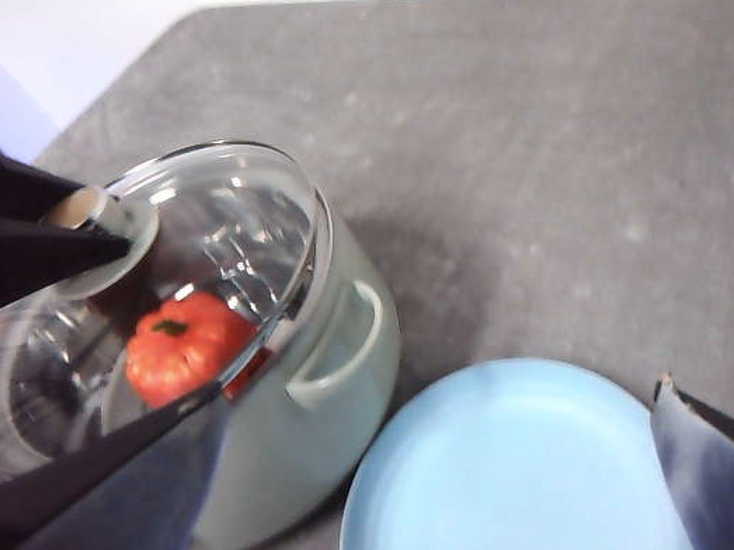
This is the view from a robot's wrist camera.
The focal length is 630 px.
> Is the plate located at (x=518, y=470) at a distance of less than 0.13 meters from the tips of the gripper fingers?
No
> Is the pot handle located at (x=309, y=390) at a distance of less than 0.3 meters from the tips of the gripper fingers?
Yes
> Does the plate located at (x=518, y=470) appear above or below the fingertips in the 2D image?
Below
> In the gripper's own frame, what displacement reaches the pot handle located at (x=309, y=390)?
Left by 0.067 meters / down by 0.101 meters / forward by 0.168 meters
